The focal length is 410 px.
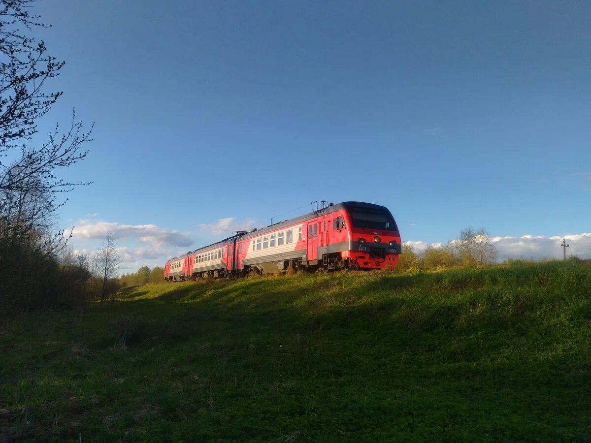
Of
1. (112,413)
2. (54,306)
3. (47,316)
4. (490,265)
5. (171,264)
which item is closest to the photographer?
(112,413)

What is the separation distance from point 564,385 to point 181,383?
5776 mm

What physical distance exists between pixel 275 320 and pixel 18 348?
7.77m

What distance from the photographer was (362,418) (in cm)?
483

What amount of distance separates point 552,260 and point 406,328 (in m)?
7.44

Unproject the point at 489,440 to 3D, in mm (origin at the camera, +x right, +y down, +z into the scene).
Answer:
(1922, 2166, 4039)

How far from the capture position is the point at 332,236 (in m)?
17.0

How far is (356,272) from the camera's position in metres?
15.3

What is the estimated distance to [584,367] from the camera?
5828 mm

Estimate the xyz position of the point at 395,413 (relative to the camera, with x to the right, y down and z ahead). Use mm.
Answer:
(1195, 2293, 4867)

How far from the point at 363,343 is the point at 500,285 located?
346 centimetres

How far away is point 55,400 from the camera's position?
6590 millimetres

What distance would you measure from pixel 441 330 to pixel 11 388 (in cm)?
830

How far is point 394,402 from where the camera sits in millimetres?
5203

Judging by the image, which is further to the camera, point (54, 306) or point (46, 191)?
point (54, 306)

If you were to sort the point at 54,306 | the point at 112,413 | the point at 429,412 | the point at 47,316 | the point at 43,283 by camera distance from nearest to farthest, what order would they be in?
the point at 429,412
the point at 112,413
the point at 43,283
the point at 47,316
the point at 54,306

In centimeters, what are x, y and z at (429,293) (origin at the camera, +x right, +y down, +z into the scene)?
(325, 176, 994)

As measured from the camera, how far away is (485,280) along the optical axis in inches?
378

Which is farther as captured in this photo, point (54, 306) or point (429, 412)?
point (54, 306)

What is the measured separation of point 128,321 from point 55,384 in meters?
4.62

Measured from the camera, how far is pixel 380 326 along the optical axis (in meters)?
9.12

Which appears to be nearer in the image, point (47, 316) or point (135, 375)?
point (135, 375)

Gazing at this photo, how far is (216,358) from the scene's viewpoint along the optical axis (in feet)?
28.2
